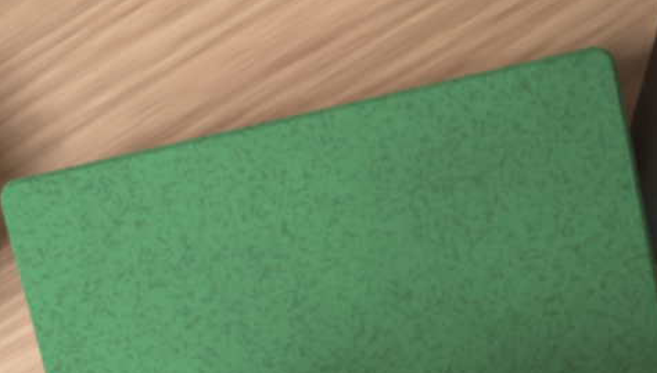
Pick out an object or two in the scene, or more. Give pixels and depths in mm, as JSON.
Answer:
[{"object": "sponge", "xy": [356, 294], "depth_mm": 137}]

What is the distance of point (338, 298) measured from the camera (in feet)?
0.451

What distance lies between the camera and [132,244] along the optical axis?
0.141 m

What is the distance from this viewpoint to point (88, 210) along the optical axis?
0.141m

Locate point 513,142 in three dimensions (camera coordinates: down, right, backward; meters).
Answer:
(-0.007, 0.031, -0.134)

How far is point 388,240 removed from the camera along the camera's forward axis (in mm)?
136

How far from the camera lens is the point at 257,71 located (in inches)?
6.40

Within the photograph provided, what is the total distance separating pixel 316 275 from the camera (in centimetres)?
13.8

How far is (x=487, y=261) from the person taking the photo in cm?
13.5

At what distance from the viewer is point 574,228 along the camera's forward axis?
5.26 inches
